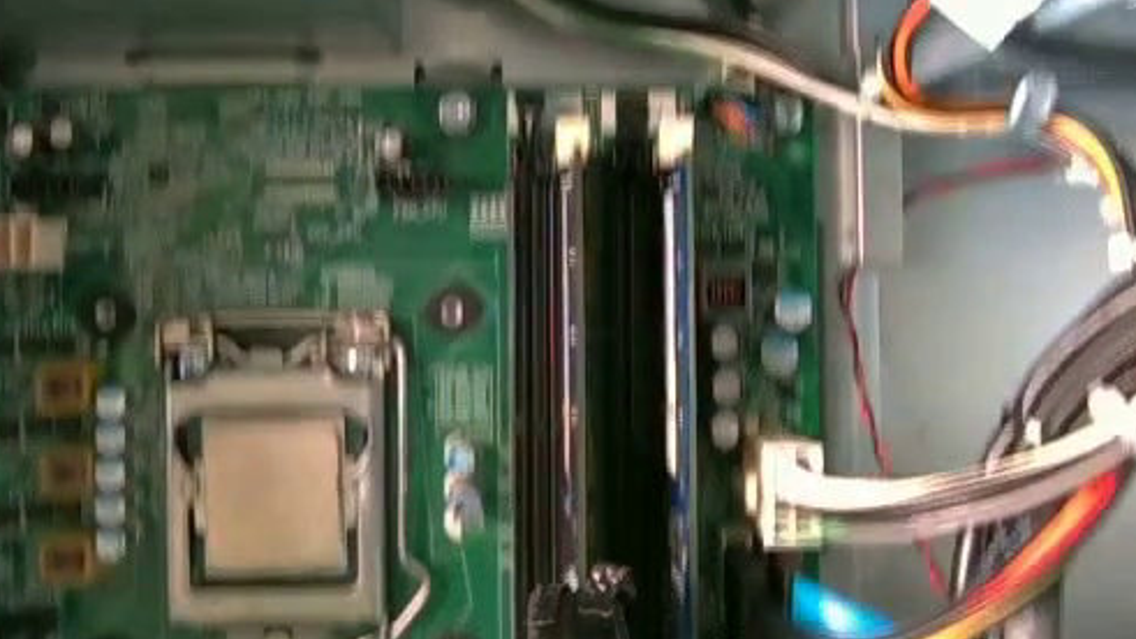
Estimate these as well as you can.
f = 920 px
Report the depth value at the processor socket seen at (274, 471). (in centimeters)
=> 19.4 centimeters
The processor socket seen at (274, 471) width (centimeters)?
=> 4.5 centimeters
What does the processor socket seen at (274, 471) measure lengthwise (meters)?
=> 0.066 meters
